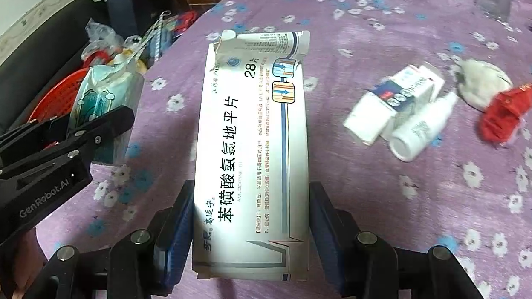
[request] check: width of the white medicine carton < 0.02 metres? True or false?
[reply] false
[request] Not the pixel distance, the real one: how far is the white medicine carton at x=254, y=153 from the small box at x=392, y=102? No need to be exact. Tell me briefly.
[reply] I get 0.16 metres.
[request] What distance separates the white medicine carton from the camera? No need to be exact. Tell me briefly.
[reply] Its depth is about 0.11 metres.
